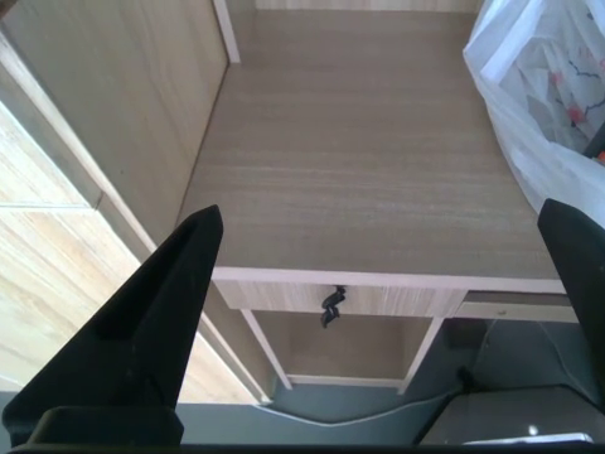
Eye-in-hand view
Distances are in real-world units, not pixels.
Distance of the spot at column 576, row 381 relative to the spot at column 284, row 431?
28.1 inches
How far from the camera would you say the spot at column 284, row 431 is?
37.2 inches
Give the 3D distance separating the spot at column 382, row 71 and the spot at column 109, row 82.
14.4 inches
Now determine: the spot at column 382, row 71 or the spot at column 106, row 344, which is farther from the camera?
the spot at column 382, row 71
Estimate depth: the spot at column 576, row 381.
37.0 inches
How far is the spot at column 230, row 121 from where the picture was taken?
20.4 inches
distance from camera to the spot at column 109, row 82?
12.3 inches
